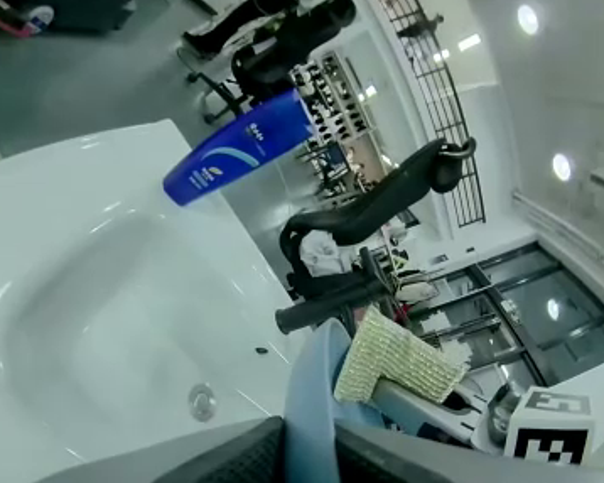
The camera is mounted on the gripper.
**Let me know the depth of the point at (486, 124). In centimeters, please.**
477.6 centimeters.

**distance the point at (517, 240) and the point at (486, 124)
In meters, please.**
2.591 meters.

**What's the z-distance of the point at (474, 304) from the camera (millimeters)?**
4374 millimeters.

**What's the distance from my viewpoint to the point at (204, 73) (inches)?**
68.6 inches.

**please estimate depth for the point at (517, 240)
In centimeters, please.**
486.3 centimeters.

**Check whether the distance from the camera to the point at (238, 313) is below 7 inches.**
No.

